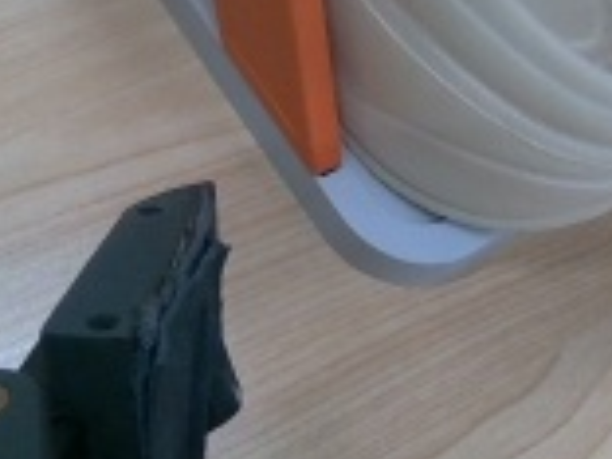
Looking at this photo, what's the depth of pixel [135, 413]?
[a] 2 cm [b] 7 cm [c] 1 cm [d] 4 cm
[b] 7 cm
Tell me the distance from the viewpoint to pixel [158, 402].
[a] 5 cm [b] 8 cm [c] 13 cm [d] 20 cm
[b] 8 cm
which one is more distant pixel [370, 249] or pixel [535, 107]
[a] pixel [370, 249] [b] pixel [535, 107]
[a] pixel [370, 249]
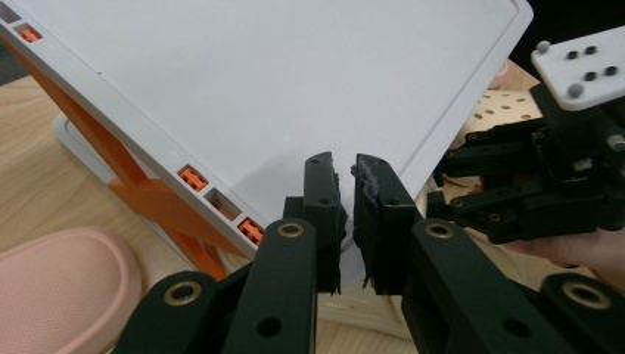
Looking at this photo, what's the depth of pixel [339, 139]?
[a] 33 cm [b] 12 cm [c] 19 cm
[b] 12 cm
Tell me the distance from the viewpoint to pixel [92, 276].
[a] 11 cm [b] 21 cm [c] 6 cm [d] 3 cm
[b] 21 cm
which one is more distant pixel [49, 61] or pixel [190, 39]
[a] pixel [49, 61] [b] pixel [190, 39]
[b] pixel [190, 39]
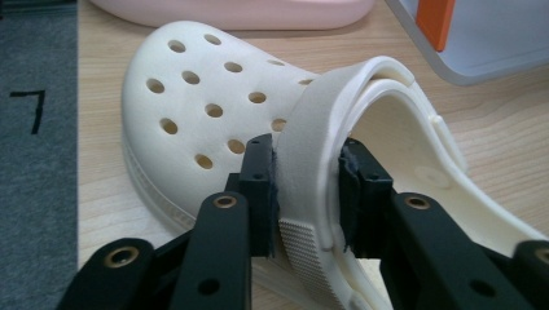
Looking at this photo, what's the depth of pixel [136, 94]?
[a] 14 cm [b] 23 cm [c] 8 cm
[a] 14 cm
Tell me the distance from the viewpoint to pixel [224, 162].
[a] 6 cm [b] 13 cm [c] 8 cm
[b] 13 cm
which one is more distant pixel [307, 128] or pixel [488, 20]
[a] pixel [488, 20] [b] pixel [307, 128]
[a] pixel [488, 20]
